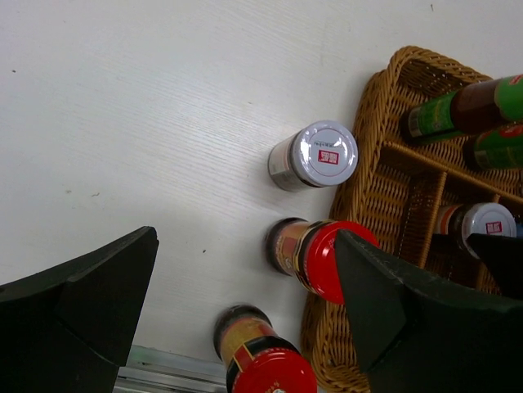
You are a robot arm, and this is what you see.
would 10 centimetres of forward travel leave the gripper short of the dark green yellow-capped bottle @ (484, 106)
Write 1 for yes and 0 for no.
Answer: 1
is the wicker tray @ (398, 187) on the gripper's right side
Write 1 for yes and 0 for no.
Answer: 1
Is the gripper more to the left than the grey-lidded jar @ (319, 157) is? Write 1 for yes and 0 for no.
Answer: 1
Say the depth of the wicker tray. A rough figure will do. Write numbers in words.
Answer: forty-two centimetres
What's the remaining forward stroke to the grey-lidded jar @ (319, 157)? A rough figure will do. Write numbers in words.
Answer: thirteen centimetres
